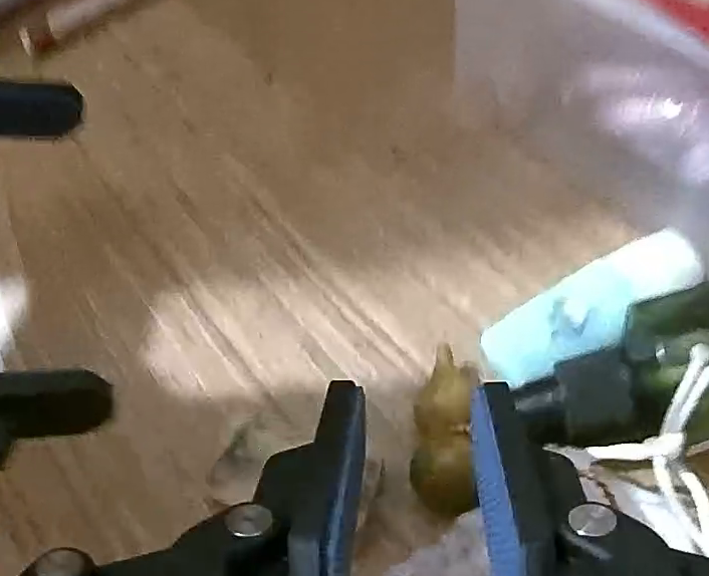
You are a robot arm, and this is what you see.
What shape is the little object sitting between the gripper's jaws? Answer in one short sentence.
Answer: It is shaped like a gourd, with two rounded bulbs and a narrow tip.
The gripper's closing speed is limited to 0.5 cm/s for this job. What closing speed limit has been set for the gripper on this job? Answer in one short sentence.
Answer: The gripper's closing speed is limited to 0.5 cm/s.
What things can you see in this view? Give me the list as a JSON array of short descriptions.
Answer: ["black gripper jaws with blue inner pads", "small brownish-green gourd-shaped object", "pale light blue cylindrical object", "dark green object with a black end", "white cord", "wood-grain surface", "shiny translucent material"]
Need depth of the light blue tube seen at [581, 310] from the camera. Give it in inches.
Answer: 6.3 inches, roughly.
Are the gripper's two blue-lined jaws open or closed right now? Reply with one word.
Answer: Open
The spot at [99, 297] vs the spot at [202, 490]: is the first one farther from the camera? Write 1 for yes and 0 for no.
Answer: 1
